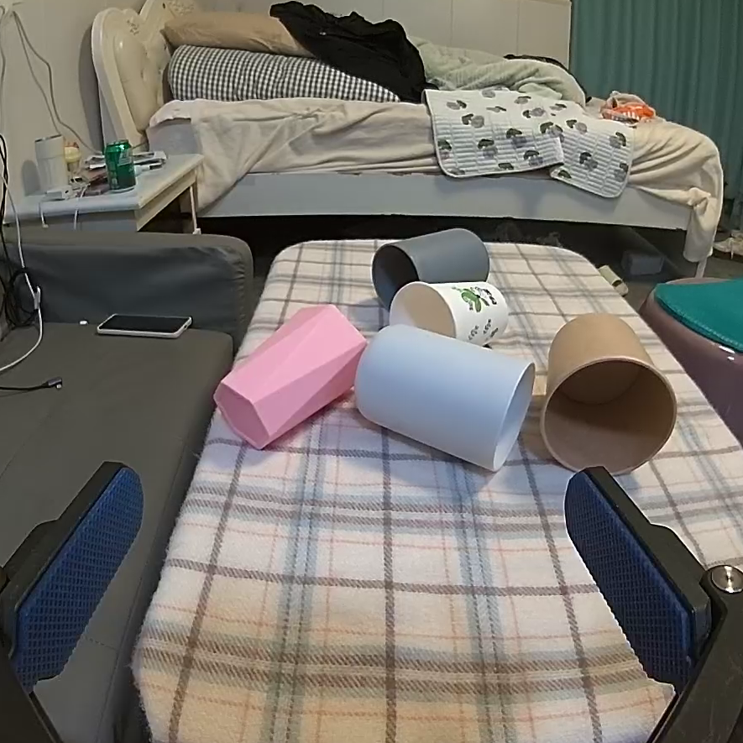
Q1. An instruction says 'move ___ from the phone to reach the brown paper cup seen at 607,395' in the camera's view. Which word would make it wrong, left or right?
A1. left

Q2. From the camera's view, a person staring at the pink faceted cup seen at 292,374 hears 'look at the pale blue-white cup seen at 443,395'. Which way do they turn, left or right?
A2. right

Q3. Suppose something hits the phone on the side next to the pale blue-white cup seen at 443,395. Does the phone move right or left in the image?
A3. left

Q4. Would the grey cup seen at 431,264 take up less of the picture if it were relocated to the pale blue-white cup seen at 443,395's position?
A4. no

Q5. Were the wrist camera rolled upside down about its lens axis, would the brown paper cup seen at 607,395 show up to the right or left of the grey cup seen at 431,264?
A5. left

